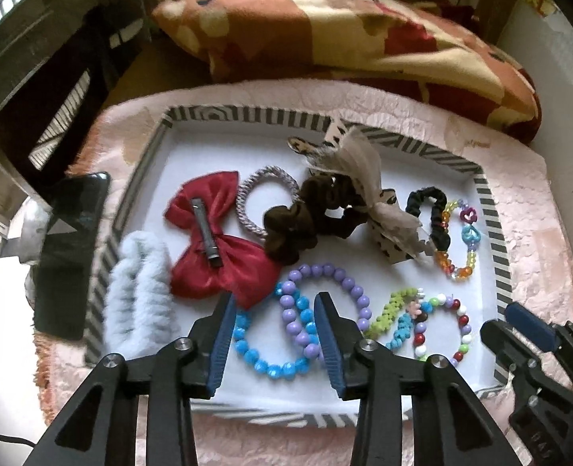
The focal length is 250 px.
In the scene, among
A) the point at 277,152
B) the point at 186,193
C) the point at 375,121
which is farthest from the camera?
the point at 375,121

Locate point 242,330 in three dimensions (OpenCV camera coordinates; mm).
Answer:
(-28, 62, 148)

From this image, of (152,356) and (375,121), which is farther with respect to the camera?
(375,121)

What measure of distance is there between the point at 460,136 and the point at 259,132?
0.264 m

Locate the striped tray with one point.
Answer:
[488, 215]

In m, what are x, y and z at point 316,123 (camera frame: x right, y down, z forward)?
(0.027, -0.095, 0.197)

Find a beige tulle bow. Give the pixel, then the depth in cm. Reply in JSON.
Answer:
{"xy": [369, 179], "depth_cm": 13.2}

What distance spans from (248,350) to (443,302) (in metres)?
0.158

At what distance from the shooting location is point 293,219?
15.3 centimetres

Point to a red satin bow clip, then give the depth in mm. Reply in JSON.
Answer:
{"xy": [213, 251], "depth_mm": 148}

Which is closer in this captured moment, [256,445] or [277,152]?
[256,445]

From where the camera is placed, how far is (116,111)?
0.659 feet

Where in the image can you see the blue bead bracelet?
[261, 361]

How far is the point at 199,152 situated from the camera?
0.669 feet

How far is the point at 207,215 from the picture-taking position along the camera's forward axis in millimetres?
166

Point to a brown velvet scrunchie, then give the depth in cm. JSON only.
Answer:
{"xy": [305, 223], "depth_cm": 15.4}

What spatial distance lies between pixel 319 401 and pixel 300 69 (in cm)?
30.6

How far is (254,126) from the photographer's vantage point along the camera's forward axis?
0.205 metres

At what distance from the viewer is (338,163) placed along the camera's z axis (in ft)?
0.392

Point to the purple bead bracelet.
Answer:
(344, 281)

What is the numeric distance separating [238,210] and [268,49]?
17.2cm

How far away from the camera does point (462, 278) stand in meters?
0.183

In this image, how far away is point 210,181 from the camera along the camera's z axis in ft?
0.586
